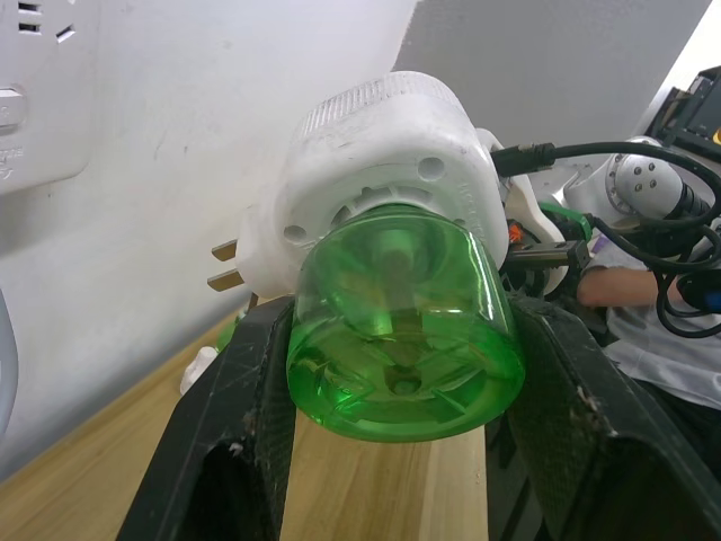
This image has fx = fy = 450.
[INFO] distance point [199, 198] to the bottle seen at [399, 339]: 12.3 in
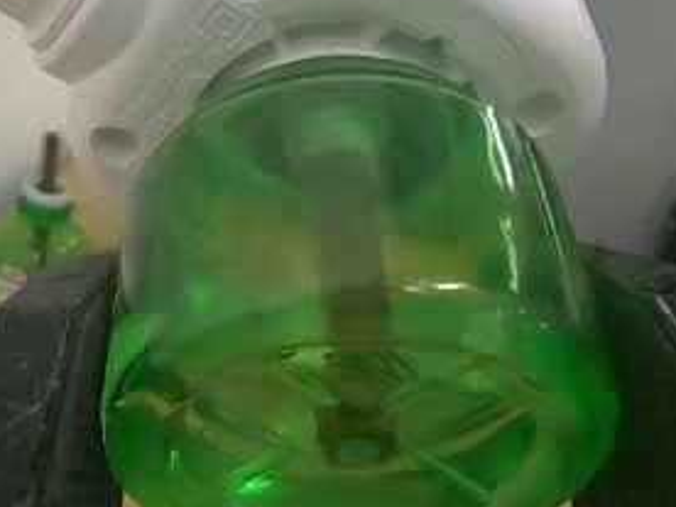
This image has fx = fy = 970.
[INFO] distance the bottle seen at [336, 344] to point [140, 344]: 0.6 in
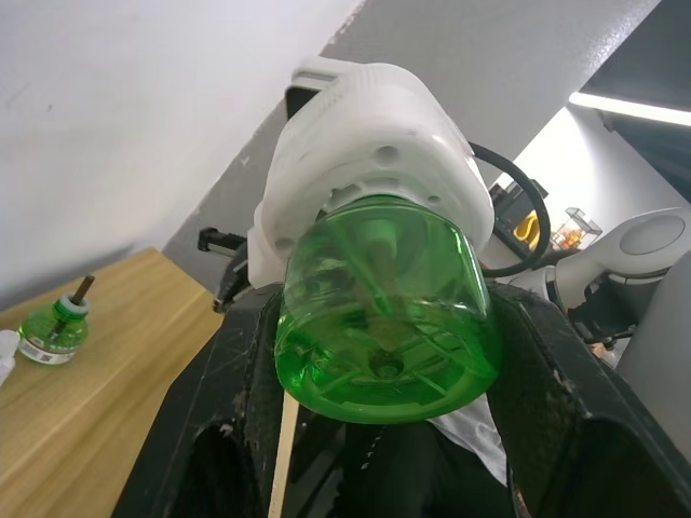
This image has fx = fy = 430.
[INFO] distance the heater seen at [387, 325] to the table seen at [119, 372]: 13.3 in
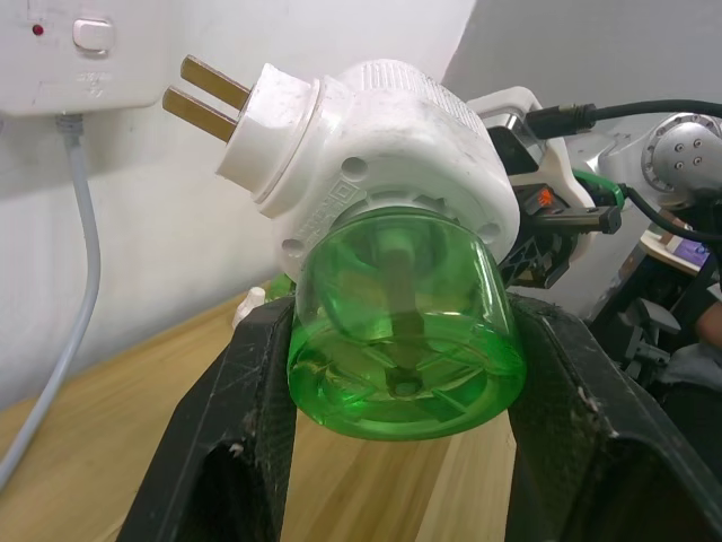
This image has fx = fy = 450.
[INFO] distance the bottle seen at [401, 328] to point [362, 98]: 2.0 in
